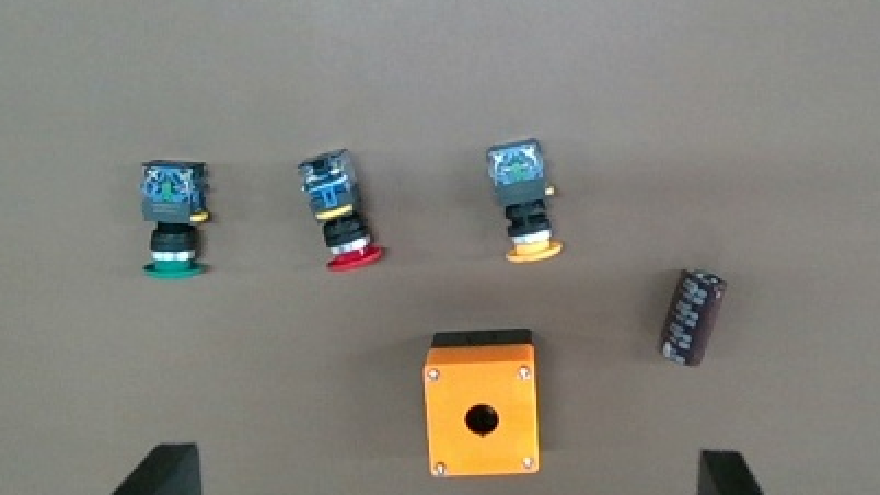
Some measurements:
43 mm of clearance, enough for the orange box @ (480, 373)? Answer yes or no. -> no
